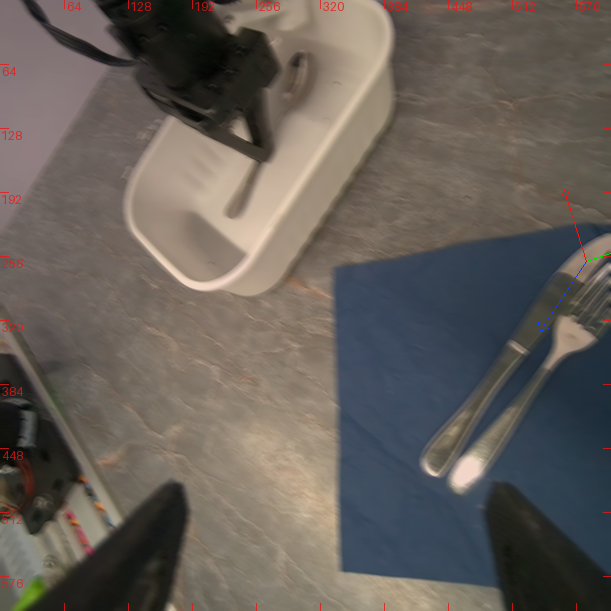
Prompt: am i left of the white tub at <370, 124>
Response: Yes

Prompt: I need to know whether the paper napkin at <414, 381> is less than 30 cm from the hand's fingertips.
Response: Yes

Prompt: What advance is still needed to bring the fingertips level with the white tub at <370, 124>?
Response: 24.5 cm

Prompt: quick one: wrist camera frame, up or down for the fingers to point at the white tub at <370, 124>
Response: Up

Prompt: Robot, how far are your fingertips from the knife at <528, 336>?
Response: 19.0 cm

